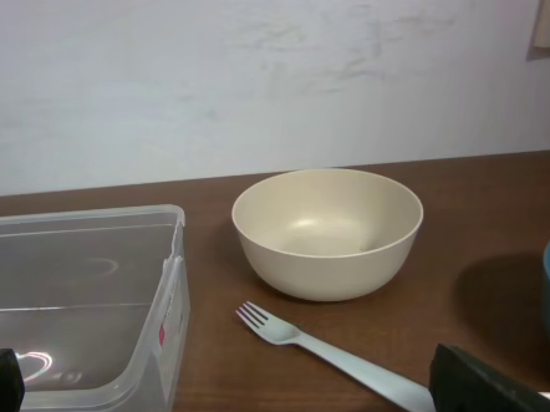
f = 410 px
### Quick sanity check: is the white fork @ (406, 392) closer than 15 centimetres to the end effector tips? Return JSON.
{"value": false}

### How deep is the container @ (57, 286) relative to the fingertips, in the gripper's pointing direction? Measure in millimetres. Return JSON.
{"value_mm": 250}

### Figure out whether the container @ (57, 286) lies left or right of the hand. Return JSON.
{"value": "left"}

